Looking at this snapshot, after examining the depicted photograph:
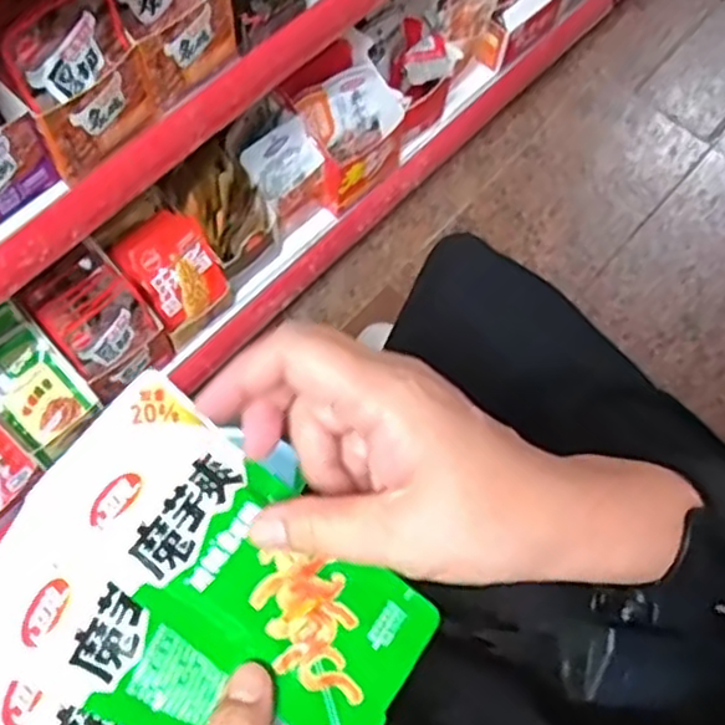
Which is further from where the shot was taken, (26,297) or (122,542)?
(26,297)

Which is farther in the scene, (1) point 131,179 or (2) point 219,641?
(1) point 131,179

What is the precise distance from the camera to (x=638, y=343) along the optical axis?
3.762ft

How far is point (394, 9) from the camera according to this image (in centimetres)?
97.3

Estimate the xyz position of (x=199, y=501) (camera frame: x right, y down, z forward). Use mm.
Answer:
(-61, 52, 306)

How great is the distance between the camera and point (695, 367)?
1.13m

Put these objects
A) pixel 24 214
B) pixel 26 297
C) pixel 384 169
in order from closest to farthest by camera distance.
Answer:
pixel 24 214
pixel 26 297
pixel 384 169

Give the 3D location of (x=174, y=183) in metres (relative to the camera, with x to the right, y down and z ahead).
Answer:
(-0.203, -0.193, 0.887)

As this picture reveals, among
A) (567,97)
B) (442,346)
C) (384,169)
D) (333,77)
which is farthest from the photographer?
(567,97)

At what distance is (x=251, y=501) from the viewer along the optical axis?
315mm

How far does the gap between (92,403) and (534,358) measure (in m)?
0.53

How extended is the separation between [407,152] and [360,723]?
87.5 cm

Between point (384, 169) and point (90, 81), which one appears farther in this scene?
point (384, 169)

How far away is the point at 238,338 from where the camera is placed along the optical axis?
39.00 inches

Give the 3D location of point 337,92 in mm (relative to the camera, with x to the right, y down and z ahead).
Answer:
(-30, -316, 969)

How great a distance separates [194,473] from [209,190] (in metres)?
0.61

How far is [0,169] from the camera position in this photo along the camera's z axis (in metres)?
0.62

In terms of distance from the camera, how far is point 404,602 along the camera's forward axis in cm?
32.9

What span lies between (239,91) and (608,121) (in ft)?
2.27

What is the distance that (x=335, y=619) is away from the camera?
1.041 ft

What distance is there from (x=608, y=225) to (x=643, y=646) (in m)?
0.96

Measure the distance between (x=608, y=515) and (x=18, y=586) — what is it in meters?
0.20

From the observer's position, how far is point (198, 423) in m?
0.32
